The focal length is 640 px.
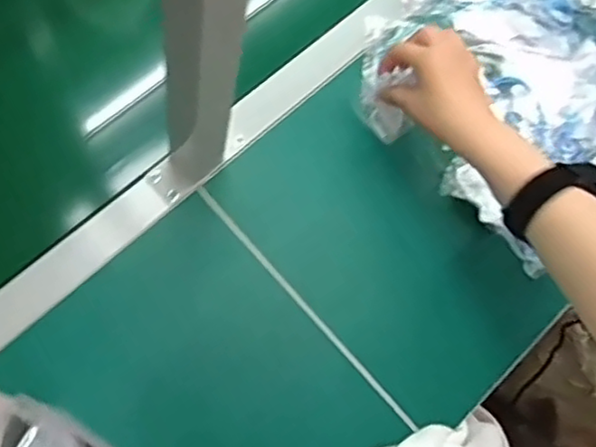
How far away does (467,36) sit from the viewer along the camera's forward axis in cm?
67.4

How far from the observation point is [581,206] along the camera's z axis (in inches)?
18.77

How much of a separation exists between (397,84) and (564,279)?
0.677 feet

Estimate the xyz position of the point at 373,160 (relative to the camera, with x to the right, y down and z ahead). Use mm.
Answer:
(76, -68, 680)

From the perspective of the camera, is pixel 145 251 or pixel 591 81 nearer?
pixel 145 251

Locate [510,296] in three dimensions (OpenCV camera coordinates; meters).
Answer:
(0.202, 0.066, 0.677)

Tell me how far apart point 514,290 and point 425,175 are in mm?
138

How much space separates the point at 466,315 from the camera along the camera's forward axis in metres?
0.714

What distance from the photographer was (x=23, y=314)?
2.449 ft

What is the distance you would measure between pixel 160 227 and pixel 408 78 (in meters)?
0.267

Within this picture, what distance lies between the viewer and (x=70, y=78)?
35.54 inches

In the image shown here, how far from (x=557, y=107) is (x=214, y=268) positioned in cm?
36.2

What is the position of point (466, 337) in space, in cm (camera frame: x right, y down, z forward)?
(17.0, 11.5, 72.3)

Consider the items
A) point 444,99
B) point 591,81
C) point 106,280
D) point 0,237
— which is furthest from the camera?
point 0,237

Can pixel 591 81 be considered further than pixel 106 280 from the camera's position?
Yes

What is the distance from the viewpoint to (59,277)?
0.775 meters

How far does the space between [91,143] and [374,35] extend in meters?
0.525

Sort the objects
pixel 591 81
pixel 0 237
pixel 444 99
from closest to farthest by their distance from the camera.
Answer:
pixel 444 99, pixel 591 81, pixel 0 237

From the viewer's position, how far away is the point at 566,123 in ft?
2.085

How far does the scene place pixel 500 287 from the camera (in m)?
0.679

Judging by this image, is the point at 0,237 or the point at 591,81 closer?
the point at 591,81

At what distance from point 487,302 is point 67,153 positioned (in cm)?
60.8

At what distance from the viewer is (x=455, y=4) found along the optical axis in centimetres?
69.5
